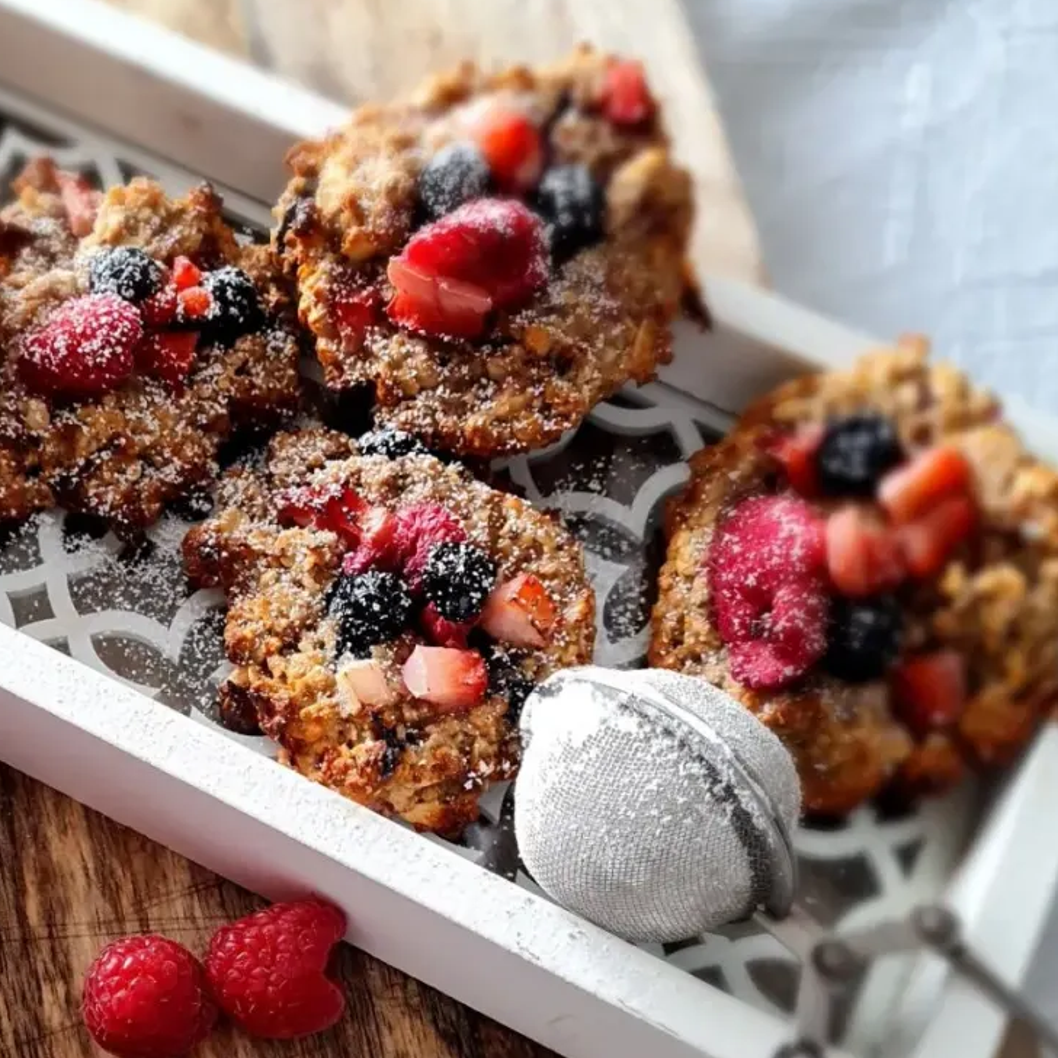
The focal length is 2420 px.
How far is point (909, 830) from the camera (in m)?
0.353
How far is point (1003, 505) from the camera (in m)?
0.343
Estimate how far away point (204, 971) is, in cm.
39.1
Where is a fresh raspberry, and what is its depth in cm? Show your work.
Location: (769, 587)
Opposite edges: (769, 496), (770, 688)
Apparent span = sqrt((770 - 769)**2 + (688 - 496)**2) = 192 px
Real span ~ 2.8 cm
Distance from the camera = focal length * real span / apparent span = 2420 * 2.8 / 192 = 35.3 cm
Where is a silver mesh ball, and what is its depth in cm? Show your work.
Location: (653, 802)
Opposite edges: (523, 720), (792, 890)
Apparent span = sqrt((792 - 523)**2 + (890 - 720)**2) = 318 px
Real span ~ 4.6 cm
Distance from the camera = focal length * real span / apparent span = 2420 * 4.6 / 318 = 35.0 cm
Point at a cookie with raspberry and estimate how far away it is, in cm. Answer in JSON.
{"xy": [881, 576], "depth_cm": 34.2}
